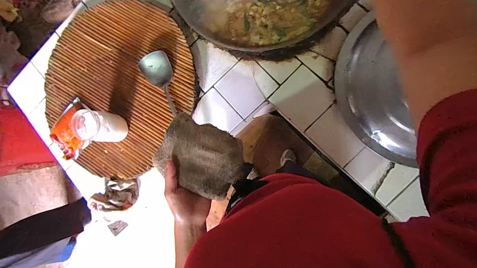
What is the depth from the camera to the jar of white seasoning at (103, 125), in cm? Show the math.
Opposite edges: (71, 123), (128, 129)
Real size parallel to the image plane ≈ 16.7 cm
Size in pixels = sqrt((128 - 71)^2 + (129 - 123)^2) = 57 px
Focal length ≈ 210 px
Depth = focal length * real size / size in pixels = 210 * 16.7 / 57 = 61.5 cm
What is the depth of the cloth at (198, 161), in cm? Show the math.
Opposite edges: (163, 137), (243, 177)
Real size parallel to the image plane ≈ 17.0 cm
Size in pixels = sqrt((243 - 163)^2 + (177 - 137)^2) = 89 px
Depth = focal length * real size / size in pixels = 210 * 17.0 / 89 = 40.1 cm
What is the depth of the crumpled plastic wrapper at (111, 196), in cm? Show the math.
Opposite edges: (90, 197), (138, 197)
Real size parallel to the image plane ≈ 15.4 cm
Size in pixels = 138 - 90 = 48 px
Depth = focal length * real size / size in pixels = 210 * 15.4 / 48 = 67.4 cm
